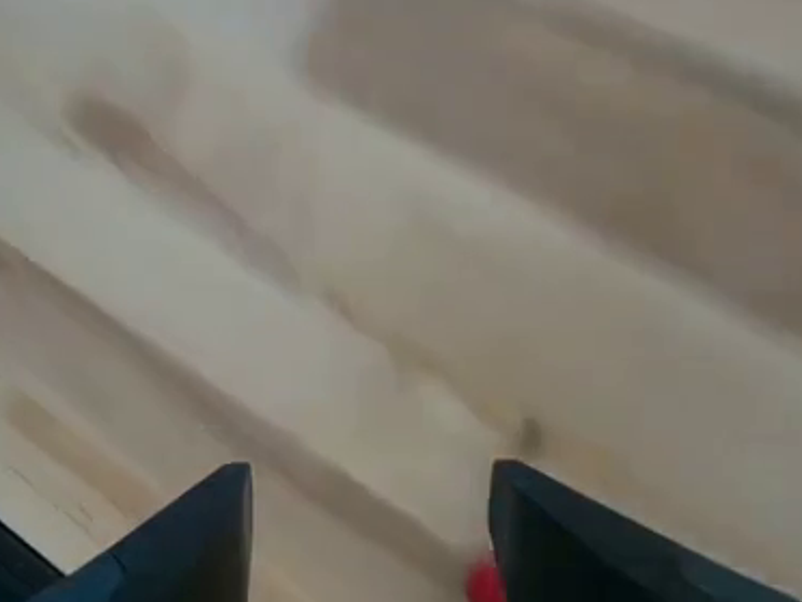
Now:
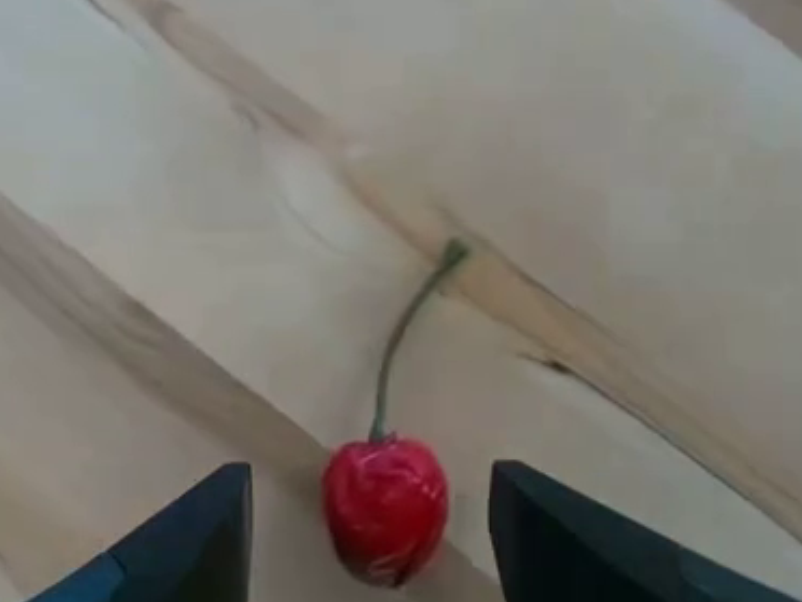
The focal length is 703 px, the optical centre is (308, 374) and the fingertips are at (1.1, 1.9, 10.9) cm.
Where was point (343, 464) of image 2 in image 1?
[473, 567]
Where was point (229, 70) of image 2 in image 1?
[383, 335]
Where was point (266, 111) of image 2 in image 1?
[407, 358]
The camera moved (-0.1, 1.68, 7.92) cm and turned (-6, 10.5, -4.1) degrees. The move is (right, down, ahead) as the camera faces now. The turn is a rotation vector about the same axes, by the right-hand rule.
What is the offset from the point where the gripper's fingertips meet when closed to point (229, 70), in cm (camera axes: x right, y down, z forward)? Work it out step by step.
In image 1: (383, 335)
Lens distortion: small
Without the rotation = (383, 335) rotated by (6, -10.5, 4.1) degrees = (259, 261)
Shift in y = 261 − 70 = 191 px
Pixels from centre = 261 − 374 = -113 px
Depth = (focal length × move down − pixels from centre × move ahead) / shift = (703 × 1.68 − (-113) × 7.92) / 191 = (1181.04 − (-894.96)) / 191 = 2076 / 191 = 10.9 cm
Right of the camera = (x − centre x) × depth / focal length = (229 − 308) × 10.9 / 703 = -1.2 cm
Down from the camera = (y − centre y) × depth / focal length = (70 − 374) × 10.9 / 703 = -4.7 cm
From the fingertips = (right, down, depth) − fingertips = (-1.2, -4.7, 10.9) − (1.1, 1.9, 10.9) = (-2.3, -6.6, 0.0) cm
Is that point where the fingertips would close? no
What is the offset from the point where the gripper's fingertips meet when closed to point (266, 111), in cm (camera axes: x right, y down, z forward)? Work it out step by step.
In image 1: (407, 358)
Lens distortion: small
Without the rotation = (407, 358) rotated by (6, -10.5, 4.1) degrees = (281, 287)
Shift in y = 287 − 111 = 176 px
Pixels from centre = 287 − 374 = -87 px
Depth = (focal length × move down − pixels from centre × move ahead) / shift = (703 × 1.68 − (-87) × 7.92) / 176 = (1181.04 − (-689.04)) / 176 = 1870.08 / 176 = 10.6 cm
Right of the camera = (x − centre x) × depth / focal length = (266 − 308) × 10.6 / 703 = -0.6 cm
Down from the camera = (y − centre y) × depth / focal length = (111 − 374) × 10.6 / 703 = -4.0 cm
From the fingertips = (right, down, depth) − fingertips = (-0.6, -4.0, 10.6) − (1.1, 1.9, 10.9) = (-1.7, -5.9, -0.3) cm
Is that point where the fingertips would close? no
